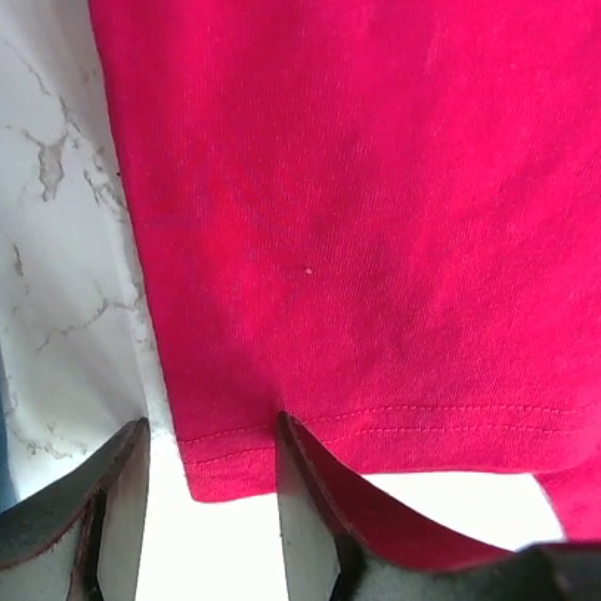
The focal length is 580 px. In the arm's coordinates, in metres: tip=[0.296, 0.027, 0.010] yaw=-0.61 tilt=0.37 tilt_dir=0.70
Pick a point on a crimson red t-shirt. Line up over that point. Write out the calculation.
Crimson red t-shirt: at (406, 205)
Going straight down, the gripper lands at: (209, 426)
Gap right in the image ≈ 0.043 m
Gap up in the image ≈ 0.058 m
Image right, in the arm's axes = (cos(yaw), sin(yaw)) = (cos(-0.61), sin(-0.61)) = (0.820, -0.573)
Image up, in the arm's axes = (-sin(yaw), cos(yaw)) = (0.573, 0.820)
Move = gap right · image right + gap up · image up = 0.043 · (0.820, -0.573) + 0.058 · (0.573, 0.820) = (0.068, 0.023) m
New position = tip + move = (0.296, 0.027) + (0.068, 0.023) = (0.364, 0.050) m
Distance to move = √(0.068² + 0.023²) = 0.072 m
Lined up before moving (within 0.02 m)? 0.072 ≥ 0.02, so no
